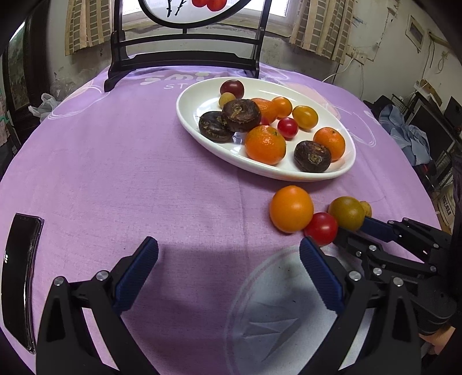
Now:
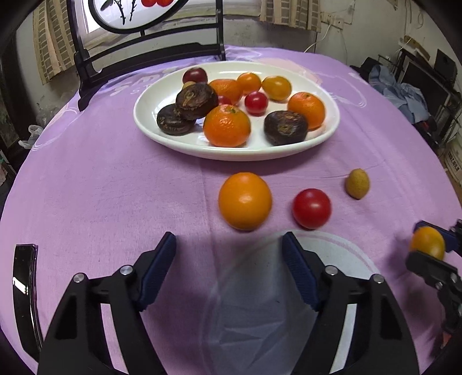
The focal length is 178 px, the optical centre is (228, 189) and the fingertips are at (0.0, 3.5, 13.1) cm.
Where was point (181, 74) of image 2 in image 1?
[220, 83]
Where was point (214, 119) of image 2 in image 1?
[259, 137]
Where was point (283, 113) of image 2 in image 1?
[313, 144]
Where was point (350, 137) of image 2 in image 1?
[360, 173]
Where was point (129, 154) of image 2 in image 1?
[164, 148]
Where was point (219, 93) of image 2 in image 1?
[261, 113]
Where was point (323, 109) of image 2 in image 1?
[344, 146]
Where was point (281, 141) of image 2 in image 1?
[309, 168]
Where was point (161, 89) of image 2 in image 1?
[199, 93]
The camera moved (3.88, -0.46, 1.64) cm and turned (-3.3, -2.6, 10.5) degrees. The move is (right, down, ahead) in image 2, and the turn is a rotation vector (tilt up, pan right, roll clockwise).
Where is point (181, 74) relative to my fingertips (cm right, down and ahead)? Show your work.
Same point in image 1: (220, 83)
Lens distortion: too large to triangulate
Estimated depth ≈ 24.1 cm
Right of the camera ≈ -7.7 cm
Down from the camera ≈ -19.1 cm
From the fingertips = (right, down, depth) − fingertips = (-7.7, -19.1, 24.1) − (0.0, 3.5, 13.1) = (-7.7, -22.6, 11.0) cm
Is that point where the fingertips would close? no
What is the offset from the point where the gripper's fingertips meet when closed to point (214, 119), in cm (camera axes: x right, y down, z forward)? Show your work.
Same point in image 1: (259, 137)
Lens distortion: small
Corrected for the turn = (259, 137) rotated by (3.3, 2.6, -10.5) degrees = (257, 120)
Disparity in x = 257 − 214 = 43 px
Pixels from centre = 257 − 228 = 29 px
Depth = (focal length × move right − pixels from centre × move ahead) ÷ disparity = (178 × 3.88 − 29 × 1.64) ÷ 43 = (690.64 − 47.56) ÷ 43 = 643.08 ÷ 43 = 15.0 cm
Right of the camera ≈ -1.3 cm
Down from the camera ≈ -6.3 cm
From the fingertips = (right, down, depth) − fingertips = (-1.3, -6.3, 15.0) − (0.0, 3.5, 13.1) = (-1.3, -9.8, 1.9) cm
Is that point where the fingertips would close? no
